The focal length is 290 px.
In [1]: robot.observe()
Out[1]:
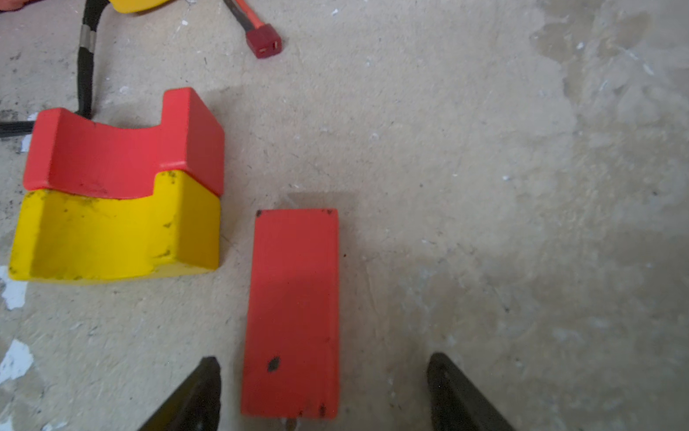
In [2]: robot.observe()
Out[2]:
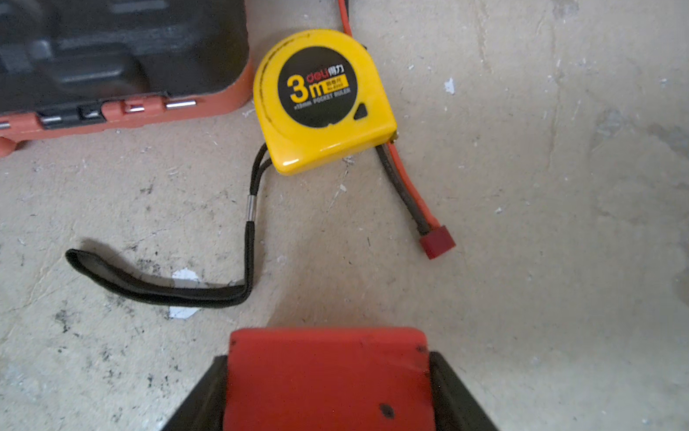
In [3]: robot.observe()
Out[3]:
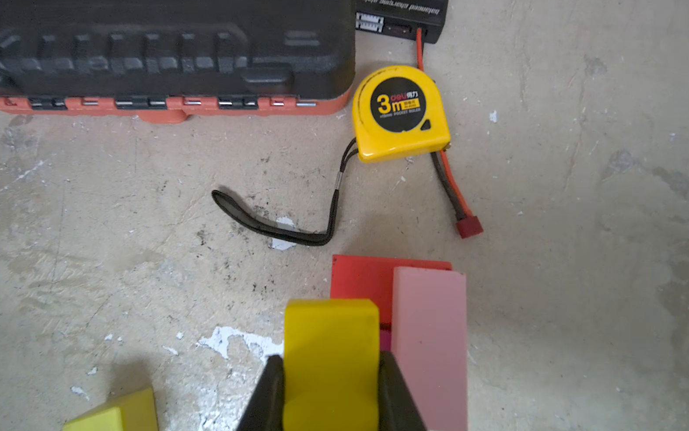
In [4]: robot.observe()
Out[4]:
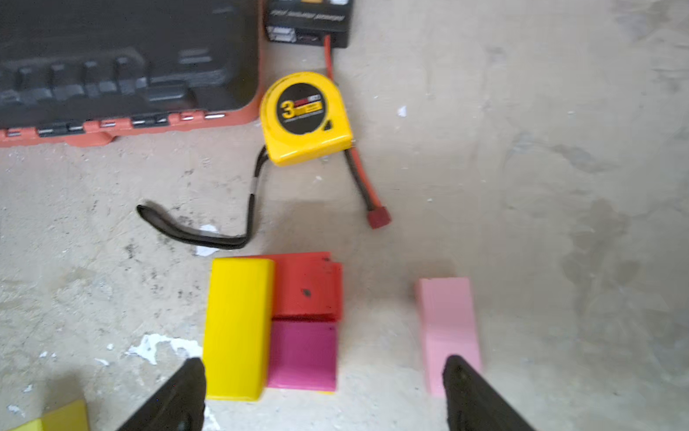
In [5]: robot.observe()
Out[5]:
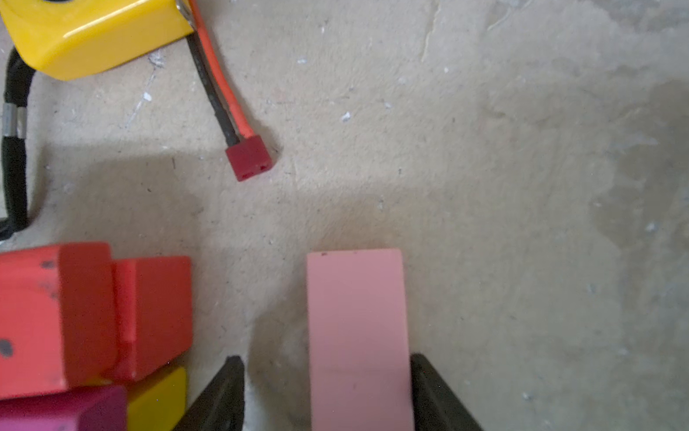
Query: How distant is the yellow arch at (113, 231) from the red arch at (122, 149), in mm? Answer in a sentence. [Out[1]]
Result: Measured point to point, the red arch at (122, 149) and the yellow arch at (113, 231) are 32 mm apart.
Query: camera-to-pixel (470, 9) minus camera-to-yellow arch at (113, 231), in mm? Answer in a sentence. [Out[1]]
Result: The difference in camera distance, pixel (470, 9) minus the yellow arch at (113, 231), is 32 mm.
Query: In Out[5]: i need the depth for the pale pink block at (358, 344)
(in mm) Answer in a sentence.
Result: The distance between the lens and the pale pink block at (358, 344) is 86 mm.
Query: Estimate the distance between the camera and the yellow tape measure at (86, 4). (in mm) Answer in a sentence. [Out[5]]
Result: Relative to the camera, the yellow tape measure at (86, 4) sits at a depth of 86 mm.
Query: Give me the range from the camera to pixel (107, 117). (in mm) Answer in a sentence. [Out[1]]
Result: Relative to the camera, pixel (107, 117) sits at a depth of 133 mm.
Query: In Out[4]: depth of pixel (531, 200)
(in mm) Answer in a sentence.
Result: Pixel (531, 200) is at a depth of 210 mm.
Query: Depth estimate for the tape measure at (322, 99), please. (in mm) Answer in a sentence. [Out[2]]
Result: The tape measure at (322, 99) sits 126 mm from the camera.
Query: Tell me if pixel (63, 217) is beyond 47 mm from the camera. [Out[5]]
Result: yes
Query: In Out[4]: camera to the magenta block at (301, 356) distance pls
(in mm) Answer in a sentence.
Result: From the lens, the magenta block at (301, 356) is about 146 mm away.
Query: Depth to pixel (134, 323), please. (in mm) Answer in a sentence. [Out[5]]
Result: The distance between the lens and pixel (134, 323) is 74 mm.
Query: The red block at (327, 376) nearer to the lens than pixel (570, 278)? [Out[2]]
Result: yes
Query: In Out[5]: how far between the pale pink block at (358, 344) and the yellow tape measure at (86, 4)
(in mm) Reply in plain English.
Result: Straight-line distance, the pale pink block at (358, 344) to the yellow tape measure at (86, 4): 130 mm.
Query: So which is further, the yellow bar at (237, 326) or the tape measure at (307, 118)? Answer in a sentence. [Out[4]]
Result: Of the yellow bar at (237, 326) and the tape measure at (307, 118), the camera is farther from the tape measure.
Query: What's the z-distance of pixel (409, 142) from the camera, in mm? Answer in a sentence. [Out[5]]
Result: The estimated depth of pixel (409, 142) from the camera is 108 mm.
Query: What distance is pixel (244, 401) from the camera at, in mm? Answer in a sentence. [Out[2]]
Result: The depth of pixel (244, 401) is 84 mm.
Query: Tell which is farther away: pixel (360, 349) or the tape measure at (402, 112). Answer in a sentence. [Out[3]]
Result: Looking at pixel (360, 349) and the tape measure at (402, 112), the one further back is the tape measure at (402, 112).
